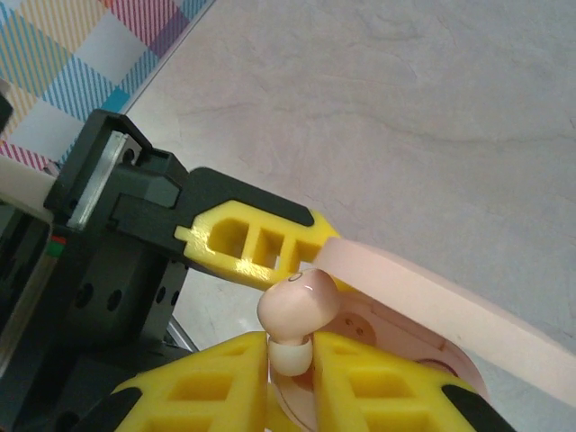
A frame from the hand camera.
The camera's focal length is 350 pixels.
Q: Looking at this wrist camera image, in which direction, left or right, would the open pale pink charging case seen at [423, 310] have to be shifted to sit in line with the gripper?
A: Left.
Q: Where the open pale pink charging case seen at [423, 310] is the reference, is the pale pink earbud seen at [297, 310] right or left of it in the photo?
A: Left.
